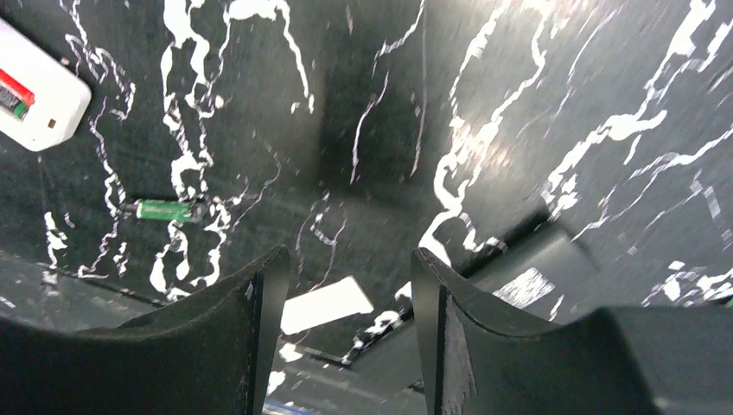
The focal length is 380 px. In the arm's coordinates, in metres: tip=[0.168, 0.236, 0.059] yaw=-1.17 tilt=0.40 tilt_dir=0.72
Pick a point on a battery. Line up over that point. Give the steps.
Battery: pixel (19, 107)
Going straight down, the gripper lands at: (363, 201)
Offset right in the image ≈ -0.149 m
Offset up in the image ≈ 0.049 m
Image right, in the arm's axes = (cos(yaw), sin(yaw)) = (cos(-1.17), sin(-1.17)) = (0.390, -0.921)
Image up, in the arm's axes = (-sin(yaw), cos(yaw)) = (0.921, 0.390)
Move = offset right × image right + offset up × image up = -0.149 × (0.390, -0.921) + 0.049 × (0.921, 0.390) = (-0.013, 0.156) m
Goal = tip + move = (0.168, 0.236) + (-0.013, 0.156) = (0.155, 0.392) m
Distance to move = √((-0.013)² + 0.156²) = 0.157 m
Already lined up (within 0.02 m)? 0.157 ≥ 0.02, so no
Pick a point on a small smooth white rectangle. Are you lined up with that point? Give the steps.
Small smooth white rectangle: pixel (327, 304)
Going straight down, the gripper lands at: (363, 201)
Offset right in the image ≈ -0.023 m
Offset up in the image ≈ -0.073 m
Image right, in the arm's axes = (cos(yaw), sin(yaw)) = (cos(-1.17), sin(-1.17)) = (0.390, -0.921)
Image up, in the arm's axes = (-sin(yaw), cos(yaw)) = (0.921, 0.390)
Move = offset right × image right + offset up × image up = -0.023 × (0.390, -0.921) + (-0.073) × (0.921, 0.390) = (-0.076, -0.007) m
Goal = tip + move = (0.168, 0.236) + (-0.076, -0.007) = (0.092, 0.229) m
Distance to move = √((-0.076)² + (-0.007)²) = 0.076 m
Lined up (within 0.02 m)? 0.076 ≥ 0.02, so no
